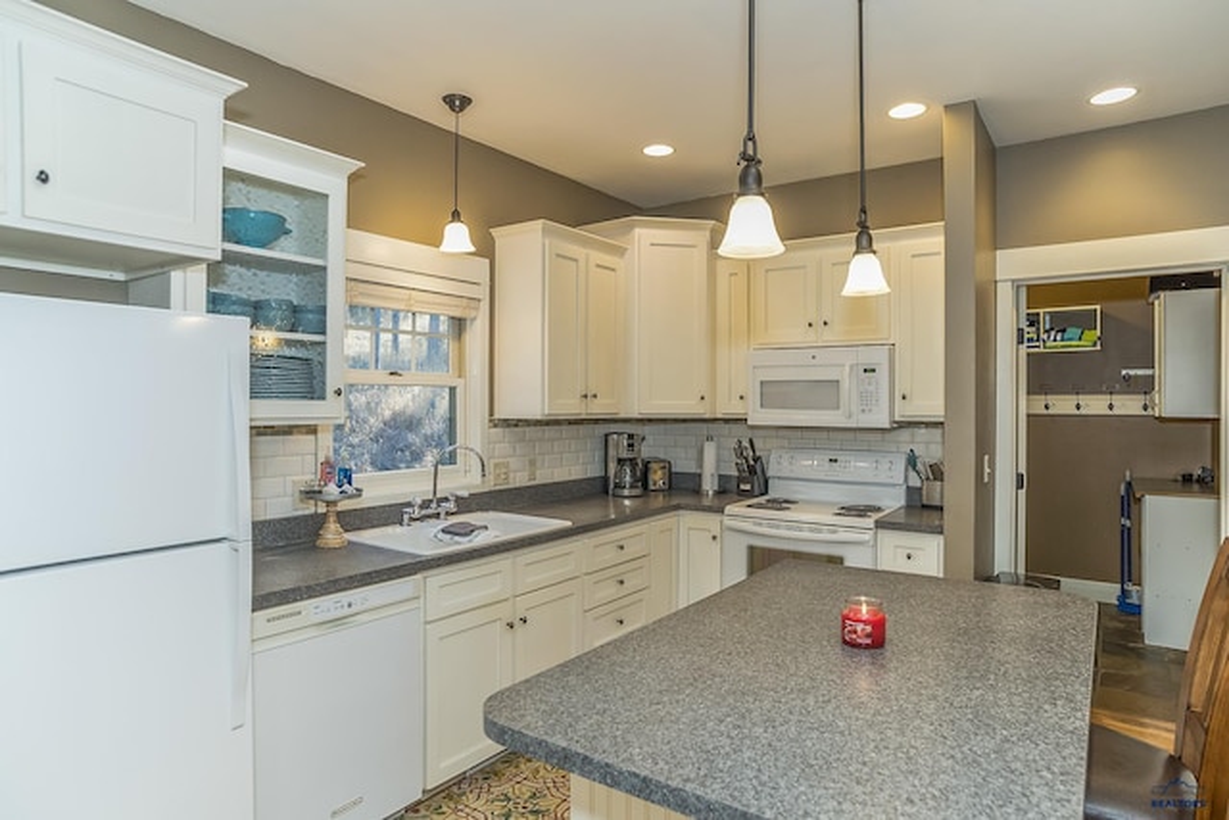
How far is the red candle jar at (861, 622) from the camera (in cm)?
158.4
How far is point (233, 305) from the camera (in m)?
2.391
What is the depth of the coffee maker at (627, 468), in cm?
425.4
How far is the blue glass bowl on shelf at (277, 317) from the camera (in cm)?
250.4
